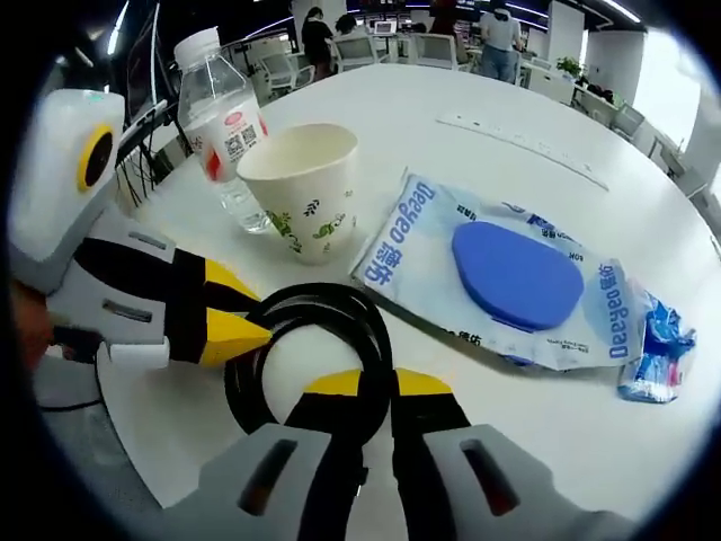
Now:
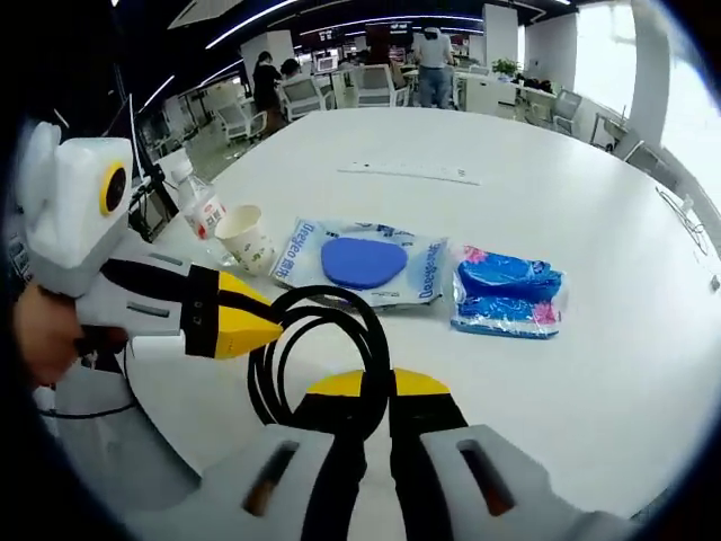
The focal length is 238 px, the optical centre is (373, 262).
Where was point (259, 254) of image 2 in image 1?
[333, 225]
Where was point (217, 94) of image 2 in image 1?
[262, 47]
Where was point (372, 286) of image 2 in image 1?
[546, 327]
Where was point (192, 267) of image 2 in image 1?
moved
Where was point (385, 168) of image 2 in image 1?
[503, 134]
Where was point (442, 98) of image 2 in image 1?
hidden
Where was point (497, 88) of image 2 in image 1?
[560, 85]
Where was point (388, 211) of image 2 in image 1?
[531, 194]
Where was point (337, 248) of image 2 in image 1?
[480, 240]
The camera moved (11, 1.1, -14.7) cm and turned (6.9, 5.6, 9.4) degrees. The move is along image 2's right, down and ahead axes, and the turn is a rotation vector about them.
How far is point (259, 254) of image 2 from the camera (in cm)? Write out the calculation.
Match in image 1: (333, 225)
Lens distortion: too large to triangulate
Depth by eye ~ 28.6 cm
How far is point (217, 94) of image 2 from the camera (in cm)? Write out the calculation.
Match in image 1: (262, 47)
Lens distortion: too large to triangulate
Depth by eye ~ 348.8 cm
